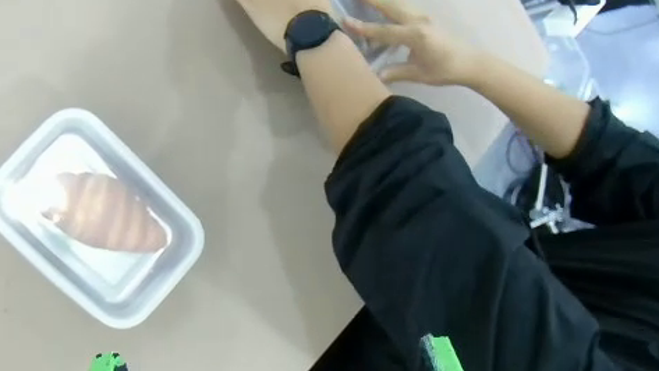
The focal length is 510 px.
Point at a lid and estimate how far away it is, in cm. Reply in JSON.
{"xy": [74, 200], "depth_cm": 44.7}
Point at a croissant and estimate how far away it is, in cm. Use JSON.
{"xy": [102, 215], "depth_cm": 45.3}
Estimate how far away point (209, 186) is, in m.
0.543
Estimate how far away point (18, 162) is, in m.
0.411
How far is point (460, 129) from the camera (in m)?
0.695
